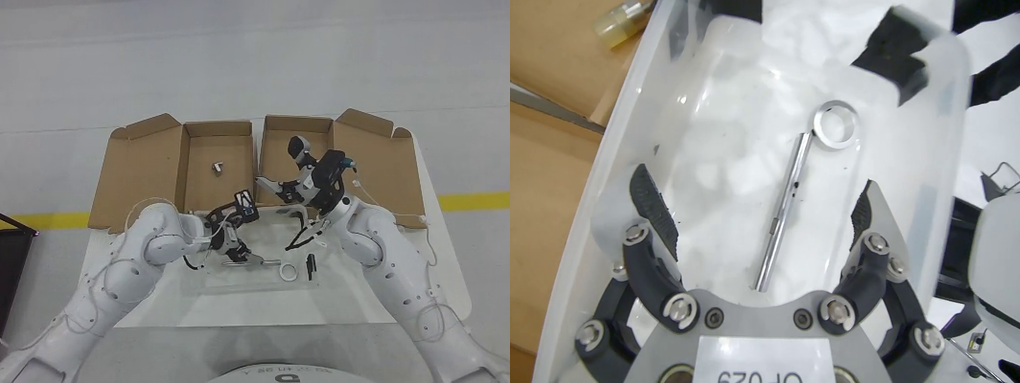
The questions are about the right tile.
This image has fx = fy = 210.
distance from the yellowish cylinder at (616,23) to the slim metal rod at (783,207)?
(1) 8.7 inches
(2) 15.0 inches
1
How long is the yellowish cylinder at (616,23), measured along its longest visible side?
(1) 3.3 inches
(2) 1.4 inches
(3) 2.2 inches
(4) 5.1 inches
3
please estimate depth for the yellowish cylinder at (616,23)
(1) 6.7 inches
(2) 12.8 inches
1
